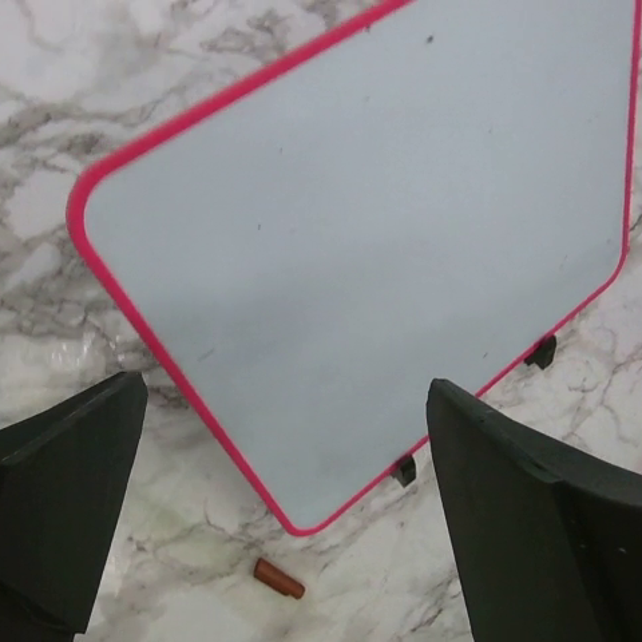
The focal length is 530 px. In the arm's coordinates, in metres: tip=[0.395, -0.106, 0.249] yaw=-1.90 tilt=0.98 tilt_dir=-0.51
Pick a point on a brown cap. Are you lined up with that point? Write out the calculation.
Brown cap: pixel (266, 571)
Spot straight below the gripper: (226, 384)
Offset right in the picture ≈ 0.043 m
Offset up in the picture ≈ -0.135 m
Picture right, in the arm's axes = (cos(yaw), sin(yaw)) = (cos(-1.90), sin(-1.90)) = (-0.323, -0.946)
Picture up, in the arm's axes = (-sin(yaw), cos(yaw)) = (0.946, -0.323)
Move = offset right × picture right + offset up × picture up = 0.043 × (-0.323, -0.946) + (-0.135) × (0.946, -0.323) = (-0.142, 0.003) m
New position = tip + move = (0.395, -0.106) + (-0.142, 0.003) = (0.253, -0.103) m
Distance to move = √((-0.142)² + 0.003²) = 0.142 m
Lined up (within 0.02 m)? 0.142 ≥ 0.02, so no
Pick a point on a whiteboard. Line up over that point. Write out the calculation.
Whiteboard: pixel (368, 224)
Spot straight below the gripper: (226, 384)
Offset right in the picture ≈ 0.070 m
Offset up in the picture ≈ 0.082 m
Picture right, in the arm's axes = (cos(yaw), sin(yaw)) = (cos(-1.90), sin(-1.90)) = (-0.323, -0.946)
Picture up, in the arm's axes = (-sin(yaw), cos(yaw)) = (0.946, -0.323)
Move = offset right × picture right + offset up × picture up = 0.070 × (-0.323, -0.946) + 0.082 × (0.946, -0.323) = (0.055, -0.093) m
New position = tip + move = (0.395, -0.106) + (0.055, -0.093) = (0.450, -0.199) m
Distance to move = √(0.055² + (-0.093)²) = 0.108 m
Lined up to begin with (within 0.02 m)? 0.108 ≥ 0.02, so no
